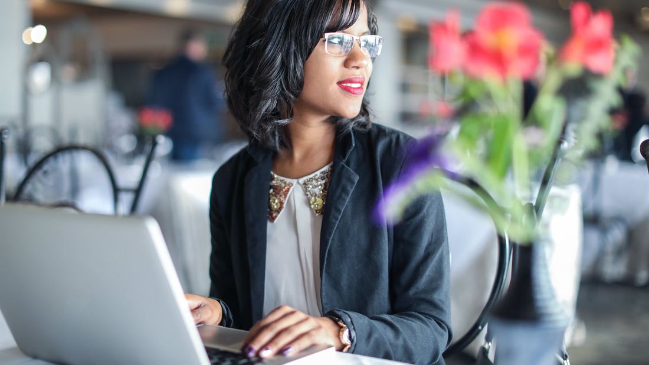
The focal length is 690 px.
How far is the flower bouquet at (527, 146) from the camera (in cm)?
56.7
